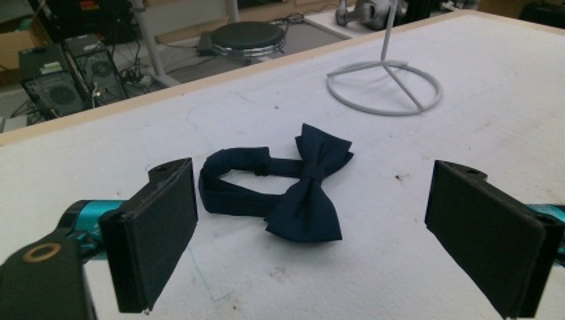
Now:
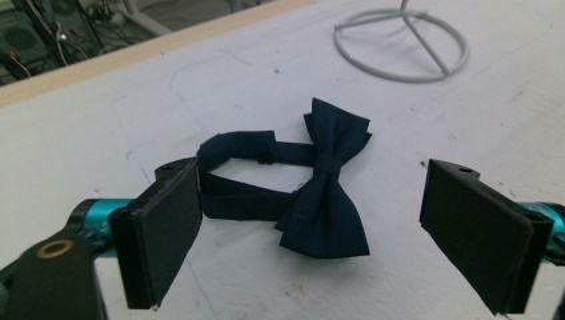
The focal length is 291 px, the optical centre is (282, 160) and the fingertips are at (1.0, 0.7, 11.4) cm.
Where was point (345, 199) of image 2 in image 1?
[324, 196]
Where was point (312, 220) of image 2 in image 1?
[295, 212]
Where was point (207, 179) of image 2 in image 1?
[210, 181]
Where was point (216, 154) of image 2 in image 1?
[219, 165]
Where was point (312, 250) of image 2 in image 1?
[294, 235]
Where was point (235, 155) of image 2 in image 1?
[235, 167]
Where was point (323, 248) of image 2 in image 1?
[303, 235]
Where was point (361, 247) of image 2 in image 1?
[335, 233]
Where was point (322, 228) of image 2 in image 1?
[303, 219]
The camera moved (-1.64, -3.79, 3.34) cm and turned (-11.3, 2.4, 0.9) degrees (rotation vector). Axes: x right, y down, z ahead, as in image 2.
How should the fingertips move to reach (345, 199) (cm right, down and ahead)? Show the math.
In image 1: (324, 196)
Lens distortion: small
Corrected for the turn = (324, 196) rotated by (11.3, -2.4, -0.9) degrees = (312, 138)
Parallax in y = 138 - 199 = -61 px
Pixels from centre = 138 - 160 = -22 px
Depth = (focal length * move down - pixels from centre * move ahead) / parallax = (291 * (-3.79) - (-22) * 3.34) / (-61) = (-1102.89 - (-73.48)) / (-61) = -1029.41 / (-61) = 16.9 cm
Right of the camera = (x - centre x) * depth / focal length = (345 - 282) * 16.9 / 291 = 3.7 cm
Down from the camera = (y - centre y) * depth / focal length = (199 - 160) * 16.9 / 291 = 2.3 cm
Offset = (right, down, depth) - fingertips = (3.7, 2.3, 16.9) - (1.0, 0.7, 11.4) = (2.7, 1.6, 5.5) cm
If I closed now, would that point be between the fingertips? no
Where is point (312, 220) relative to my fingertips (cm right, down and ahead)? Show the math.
In image 1: (295, 212)
Lens distortion: small
Corrected for the turn = (295, 212) rotated by (11.3, -2.4, -0.9) degrees = (283, 154)
Parallax in y = 154 - 220 = -66 px
Pixels from centre = 154 - 160 = -6 px
Depth = (focal length * move down - pixels from centre * move ahead) / parallax = (291 * (-3.79) - (-6) * 3.34) / (-66) = (-1102.89 - (-20.04)) / (-66) = -1082.85 / (-66) = 16.4 cm
Right of the camera = (x - centre x) * depth / focal length = (312 - 282) * 16.4 / 291 = 1.7 cm
Down from the camera = (y - centre y) * depth / focal length = (220 - 160) * 16.4 / 291 = 3.4 cm
Offset = (right, down, depth) - fingertips = (1.7, 3.4, 16.4) - (1.0, 0.7, 11.4) = (0.7, 2.7, 5.0) cm
If I closed now, would that point be between the fingertips? no
